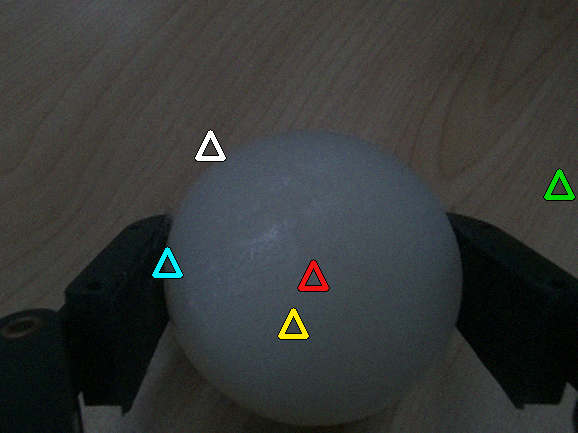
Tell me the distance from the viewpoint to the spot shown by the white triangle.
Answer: approximately 131 mm
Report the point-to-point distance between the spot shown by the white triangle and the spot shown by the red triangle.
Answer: approximately 77 mm
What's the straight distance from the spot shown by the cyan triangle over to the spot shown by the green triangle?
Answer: approximately 126 mm
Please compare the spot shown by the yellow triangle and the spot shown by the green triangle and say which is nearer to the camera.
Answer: the spot shown by the yellow triangle
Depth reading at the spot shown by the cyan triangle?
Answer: approximately 80 mm
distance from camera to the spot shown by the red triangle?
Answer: approximately 69 mm
